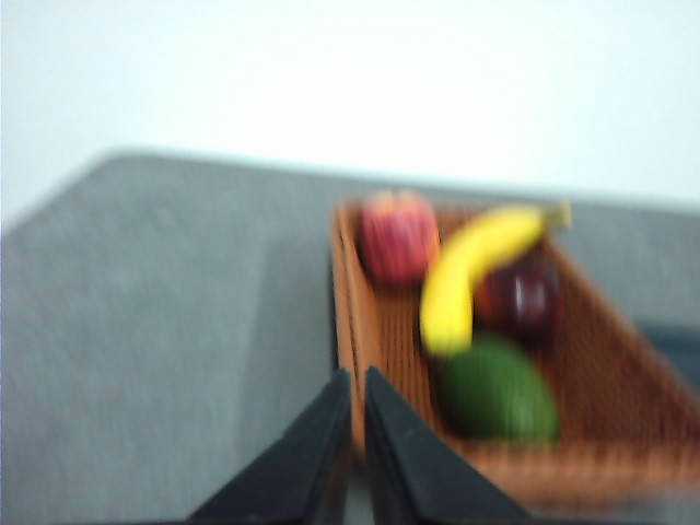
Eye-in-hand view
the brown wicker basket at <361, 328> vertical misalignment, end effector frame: 0.08 m down
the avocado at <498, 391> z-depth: 0.29 m
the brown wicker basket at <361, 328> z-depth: 0.31 m
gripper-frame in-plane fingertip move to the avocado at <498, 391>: 0.08 m right and 0.10 m down
